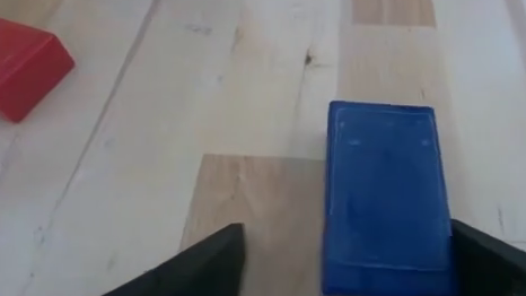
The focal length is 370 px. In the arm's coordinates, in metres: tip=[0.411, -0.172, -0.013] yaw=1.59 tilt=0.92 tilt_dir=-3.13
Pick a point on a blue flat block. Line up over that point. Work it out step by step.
Blue flat block: at (386, 196)
Going straight down, the gripper lands at: (345, 235)
Gap right in the picture ≈ 0.008 m
Gap up in the picture ≈ 0.002 m
Picture right, in the arm's axes = (cos(yaw), sin(yaw)) = (cos(1.59), sin(1.59)) = (-0.019, 1.000)
Picture up, in the arm's axes = (-sin(yaw), cos(yaw)) = (-1.000, -0.019)
Move = gap right × picture right + gap up × picture up = 0.008 × (-0.019, 1.000) + 0.002 × (-1.000, -0.019) = (-0.002, 0.008) m
Goal = tip + move = (0.411, -0.172) + (-0.002, 0.008) = (0.409, -0.164) m
Length of the move = √((-0.002)² + 0.008²) = 0.008 m
Lined up before the move (within 0.02 m)? 0.008 < 0.02, so yes
